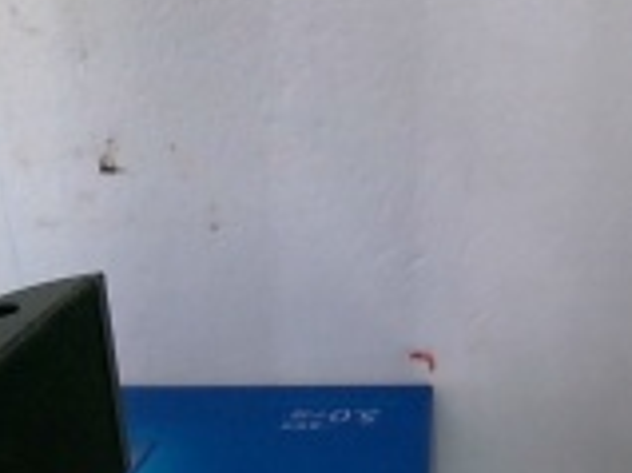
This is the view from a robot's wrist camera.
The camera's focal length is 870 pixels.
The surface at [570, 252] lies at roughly 31.2 centimeters from the camera.
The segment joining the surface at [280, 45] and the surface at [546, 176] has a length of 10.5 centimeters.
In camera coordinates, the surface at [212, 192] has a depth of 32.5 centimeters.
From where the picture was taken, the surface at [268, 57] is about 31.1 centimeters away.
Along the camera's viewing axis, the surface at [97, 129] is 32.5 centimeters out.
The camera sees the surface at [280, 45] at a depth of 31.0 centimeters.
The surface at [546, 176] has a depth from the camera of 30.7 centimeters.
